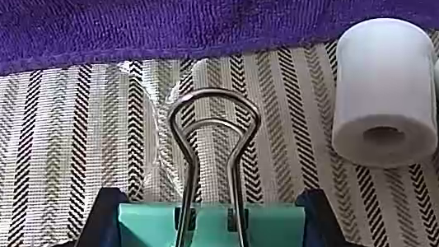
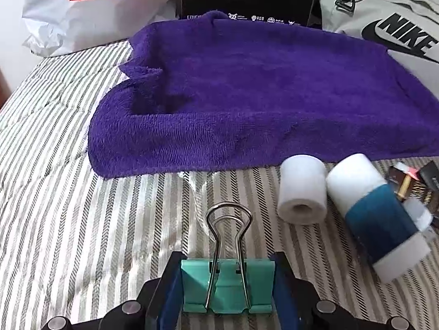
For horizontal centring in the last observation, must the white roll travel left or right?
left
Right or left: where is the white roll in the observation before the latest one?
right
